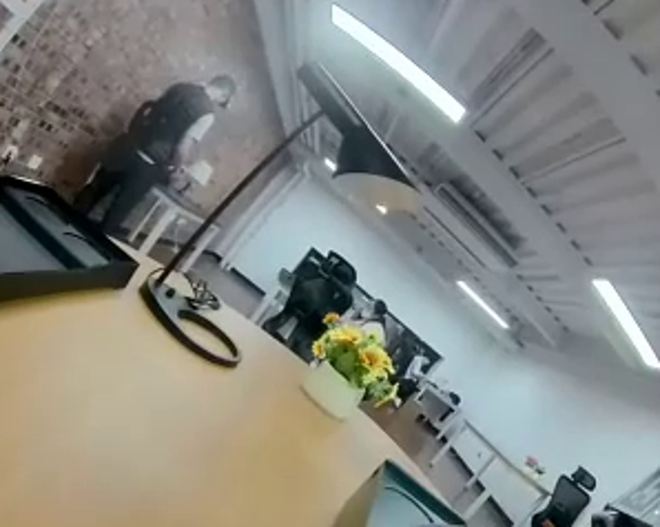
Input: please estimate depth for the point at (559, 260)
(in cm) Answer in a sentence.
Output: The point at (559, 260) appears at a camera distance of 305.8 cm.
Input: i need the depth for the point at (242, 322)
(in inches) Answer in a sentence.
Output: Relative to the camera, the point at (242, 322) sits at a depth of 32.8 in.
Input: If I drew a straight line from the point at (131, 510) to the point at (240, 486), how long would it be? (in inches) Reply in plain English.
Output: Straight-line distance, the point at (131, 510) to the point at (240, 486): 4.6 in.
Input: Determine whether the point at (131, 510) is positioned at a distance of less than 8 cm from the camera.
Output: no
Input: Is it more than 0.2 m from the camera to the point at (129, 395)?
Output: yes
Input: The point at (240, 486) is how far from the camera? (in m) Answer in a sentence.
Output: The point at (240, 486) is at a depth of 0.276 m.
